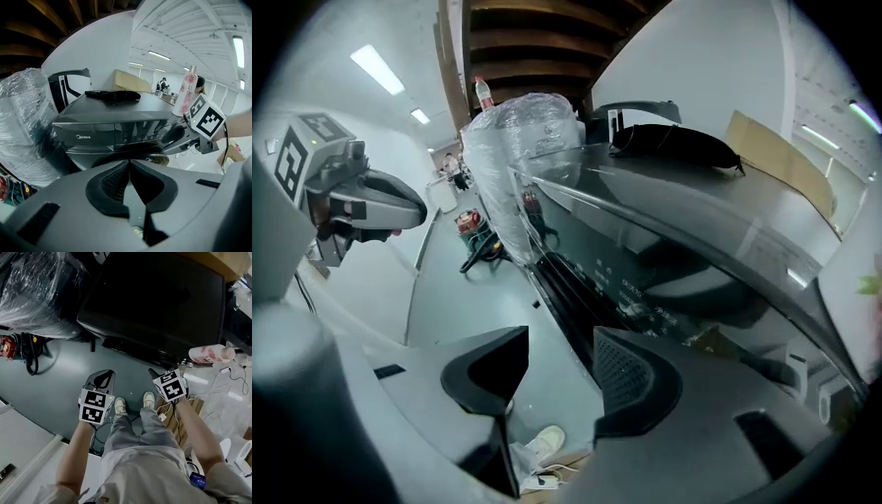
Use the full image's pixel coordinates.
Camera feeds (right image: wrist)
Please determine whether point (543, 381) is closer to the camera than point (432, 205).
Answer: Yes.
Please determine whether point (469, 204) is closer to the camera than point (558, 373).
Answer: No.
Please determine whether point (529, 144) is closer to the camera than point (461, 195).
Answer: Yes.
